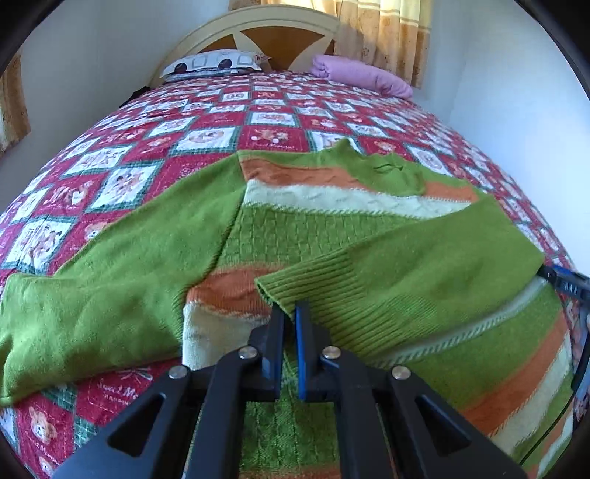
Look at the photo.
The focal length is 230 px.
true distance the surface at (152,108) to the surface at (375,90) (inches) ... 40.8
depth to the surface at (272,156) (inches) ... 8.7
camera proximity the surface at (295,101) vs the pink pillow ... surface at (295,101)
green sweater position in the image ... (313,235)
